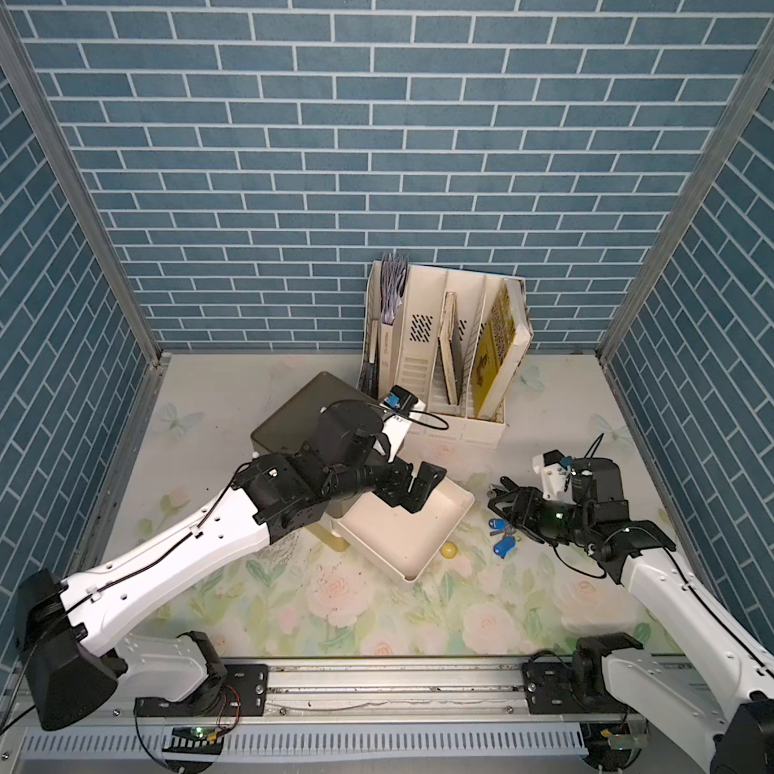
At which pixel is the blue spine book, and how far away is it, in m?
(391, 298), 0.901 m
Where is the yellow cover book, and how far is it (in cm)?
(509, 336), 91.6 cm
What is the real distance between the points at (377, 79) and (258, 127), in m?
0.22
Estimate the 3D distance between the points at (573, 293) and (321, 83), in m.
0.72
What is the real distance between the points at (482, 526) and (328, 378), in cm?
42.1
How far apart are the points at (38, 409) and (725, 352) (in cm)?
123.2
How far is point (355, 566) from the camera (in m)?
0.88
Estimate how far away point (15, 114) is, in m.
0.78
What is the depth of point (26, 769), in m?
0.70
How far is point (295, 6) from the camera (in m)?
0.71
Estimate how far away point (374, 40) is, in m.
0.75
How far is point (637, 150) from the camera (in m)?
0.88
